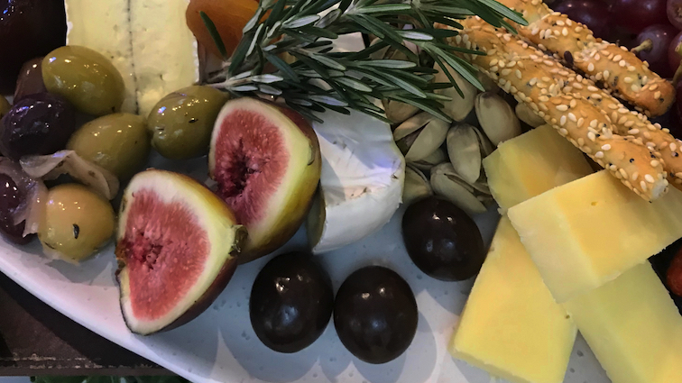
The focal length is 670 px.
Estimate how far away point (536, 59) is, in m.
0.22
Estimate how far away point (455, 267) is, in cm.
21.8
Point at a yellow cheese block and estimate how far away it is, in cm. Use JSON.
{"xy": [598, 231], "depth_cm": 19.8}
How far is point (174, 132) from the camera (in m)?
0.21
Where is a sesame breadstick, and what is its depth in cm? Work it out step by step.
Position in the image: (561, 106)
Edges: (463, 22), (663, 191)
Size in the image = sqrt((663 - 463)**2 + (191 - 22)**2) = 262 px
Actual size ~ 8.6 cm
Depth = focal length * actual size / size in the image = 670 * 8.6 / 262 = 22.0 cm
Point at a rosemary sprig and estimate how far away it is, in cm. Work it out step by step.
Position in the image: (369, 13)
Edges: (226, 63), (511, 10)
Size in the image = sqrt((511 - 226)**2 + (63 - 10)**2) = 290 px
Actual size ~ 8.8 cm
Depth = focal length * actual size / size in the image = 670 * 8.8 / 290 = 20.3 cm
